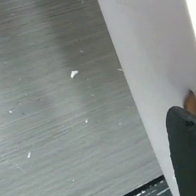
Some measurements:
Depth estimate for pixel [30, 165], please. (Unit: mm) Its depth is about 359 millimetres.
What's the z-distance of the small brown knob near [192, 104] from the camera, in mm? Roughly 138 millimetres.
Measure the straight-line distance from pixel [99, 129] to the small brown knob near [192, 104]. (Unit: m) roughly 0.260 metres
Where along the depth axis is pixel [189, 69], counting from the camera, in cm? I'd say 12.9 centimetres.
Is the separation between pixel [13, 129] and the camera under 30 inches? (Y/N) Y
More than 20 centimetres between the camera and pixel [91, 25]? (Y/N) Y
